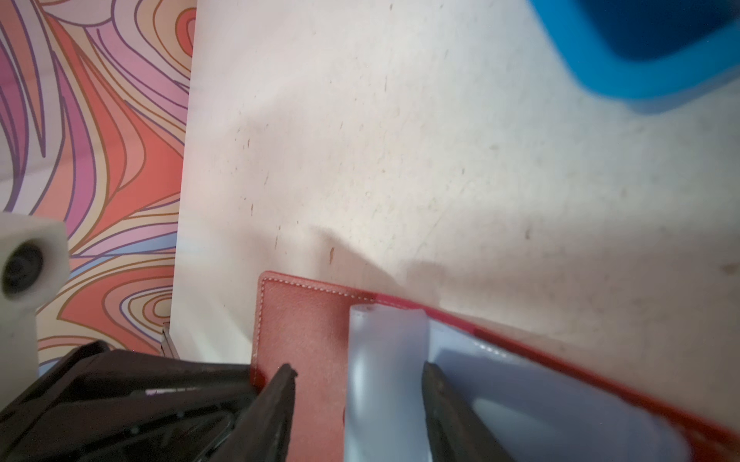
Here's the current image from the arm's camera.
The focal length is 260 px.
Find the distance between the point at (633, 331) and the camera. No need to be exact. about 6 cm
What's the depth of the point at (527, 153) in this frame? No need to be exact. about 8 cm
The point at (61, 335) is less than 74 cm from camera, true? True or false? true
Find the depth of the point at (151, 293). No need to be exact. about 50 cm
Determine whether the point at (300, 443) is positioned farther from the camera than the point at (476, 241). True or false? true
how far away is the point at (605, 437) from the camera in this shot
No need to be exact. about 6 cm
Report the point-to-point distance between the point at (633, 331) and the point at (151, 293). No need to be exact. about 64 cm
